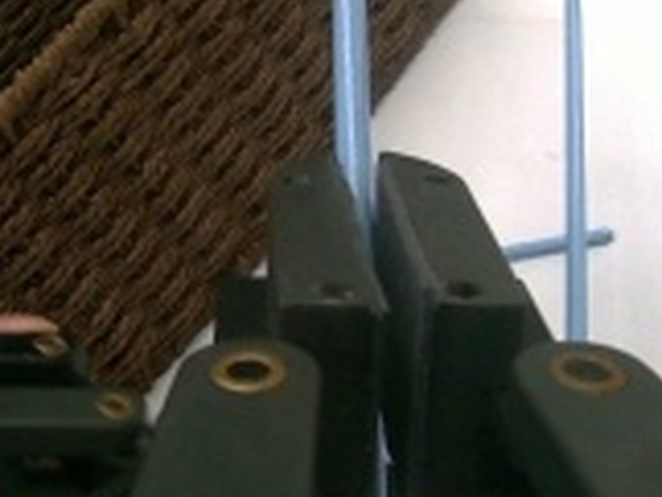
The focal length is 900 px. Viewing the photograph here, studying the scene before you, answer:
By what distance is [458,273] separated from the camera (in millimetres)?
83

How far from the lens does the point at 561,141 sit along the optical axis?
0.322m

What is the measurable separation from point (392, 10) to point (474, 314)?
0.310m

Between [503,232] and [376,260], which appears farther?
[503,232]

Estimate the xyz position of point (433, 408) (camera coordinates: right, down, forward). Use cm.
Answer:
(0.9, 1.4, 8.0)

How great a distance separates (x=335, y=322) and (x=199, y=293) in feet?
0.839

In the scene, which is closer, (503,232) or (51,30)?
(503,232)

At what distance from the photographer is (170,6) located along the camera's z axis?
0.297 meters

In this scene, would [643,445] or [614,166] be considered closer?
[643,445]

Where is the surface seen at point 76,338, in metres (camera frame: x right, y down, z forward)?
(-0.087, 0.031, 0.301)

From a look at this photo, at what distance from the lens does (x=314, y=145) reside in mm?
357

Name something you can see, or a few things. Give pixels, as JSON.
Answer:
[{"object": "blue strand", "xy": [351, 71]}]

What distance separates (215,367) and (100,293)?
24.1 centimetres

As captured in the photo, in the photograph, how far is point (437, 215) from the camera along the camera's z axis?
3.74 inches

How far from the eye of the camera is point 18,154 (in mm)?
271

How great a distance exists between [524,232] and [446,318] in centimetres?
23.2

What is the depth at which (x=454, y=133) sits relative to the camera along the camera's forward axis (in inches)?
13.70

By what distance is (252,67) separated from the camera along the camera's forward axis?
328 millimetres
